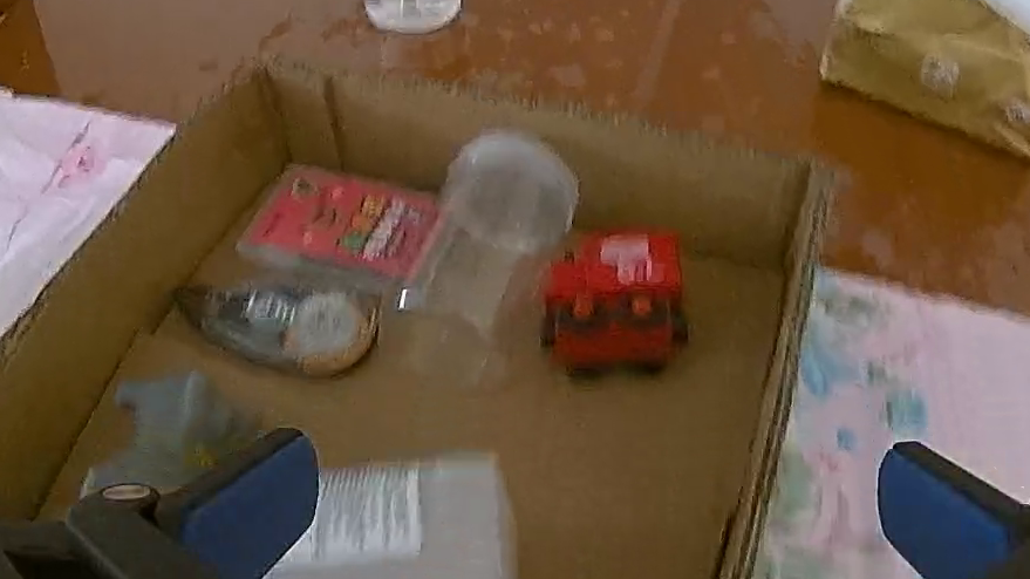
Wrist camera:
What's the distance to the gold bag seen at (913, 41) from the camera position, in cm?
About 43.2 cm.
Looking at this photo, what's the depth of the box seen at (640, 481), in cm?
About 29.6 cm.
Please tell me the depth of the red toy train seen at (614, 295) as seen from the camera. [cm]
About 31.4 cm.
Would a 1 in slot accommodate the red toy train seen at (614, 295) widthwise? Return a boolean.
False
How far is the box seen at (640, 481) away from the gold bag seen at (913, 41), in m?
About 0.277 m.
